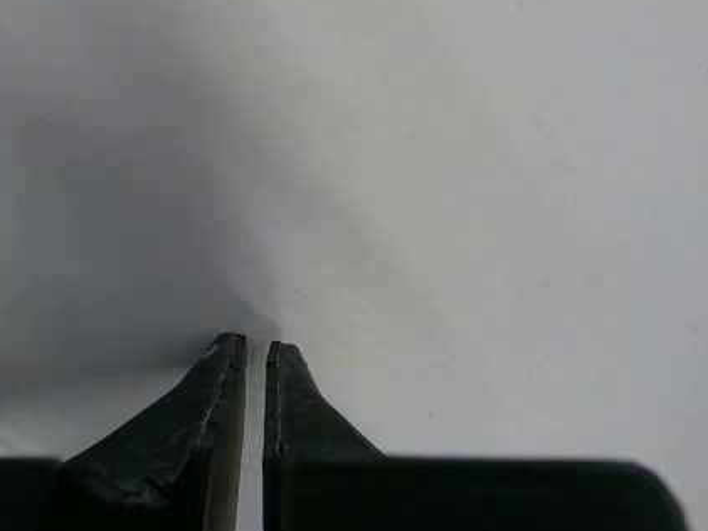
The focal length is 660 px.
Input: In terms of distance from the camera, does the point at column 629, row 113 exceed the point at column 47, row 308? Reply YES or NO.
Output: YES
Input: Give me the direct distance from the point at column 641, row 442 to the point at column 47, row 308.
Output: 0.255 m
Input: Guess how far the point at column 259, row 273 is from the lens.
Output: 0.144 m
Input: Compared with the point at column 641, row 442, is the point at column 626, row 10 closer to the camera? Reply YES or NO.
Output: YES
Input: Is the point at column 512, row 46 nearer than 0.13 m to the camera or not? Reply YES or NO.
Output: NO
